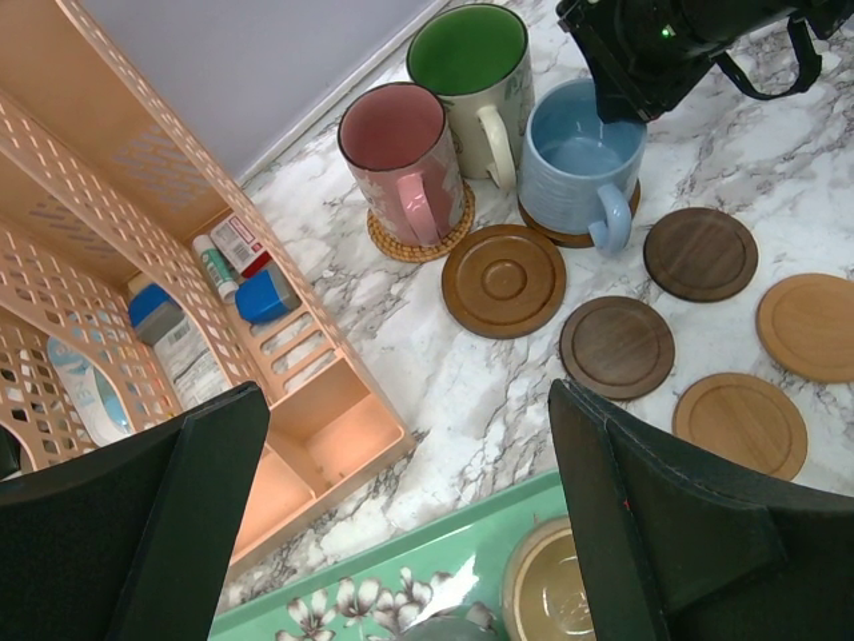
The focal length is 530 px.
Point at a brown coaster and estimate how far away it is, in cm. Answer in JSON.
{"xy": [505, 273], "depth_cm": 46.7}
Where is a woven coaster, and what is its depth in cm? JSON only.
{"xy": [392, 247], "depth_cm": 50.1}
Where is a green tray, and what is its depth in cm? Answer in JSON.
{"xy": [443, 566], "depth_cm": 39.1}
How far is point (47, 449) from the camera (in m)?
0.421
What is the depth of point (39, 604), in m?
0.065
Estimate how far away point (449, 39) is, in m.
0.463
